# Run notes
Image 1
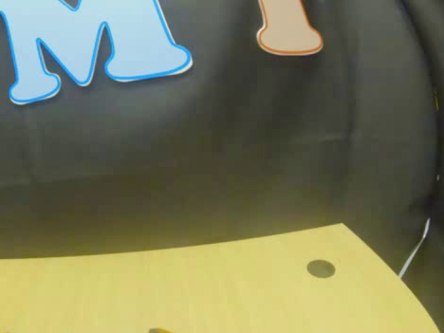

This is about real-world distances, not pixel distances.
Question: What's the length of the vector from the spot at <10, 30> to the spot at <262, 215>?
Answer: approx. 66.1 cm

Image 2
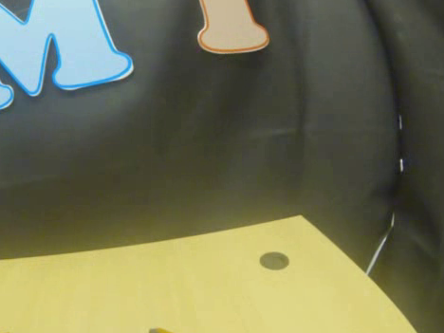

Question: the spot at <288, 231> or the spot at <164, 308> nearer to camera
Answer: the spot at <164, 308>

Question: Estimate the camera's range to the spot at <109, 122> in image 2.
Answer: approx. 52.9 cm

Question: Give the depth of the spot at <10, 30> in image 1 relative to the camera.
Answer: approx. 46.2 cm

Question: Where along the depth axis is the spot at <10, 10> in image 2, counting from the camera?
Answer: approx. 44.5 cm

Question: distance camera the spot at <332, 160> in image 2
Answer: approx. 63.8 cm

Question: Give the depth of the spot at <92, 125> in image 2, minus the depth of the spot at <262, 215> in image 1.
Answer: -8.8 cm

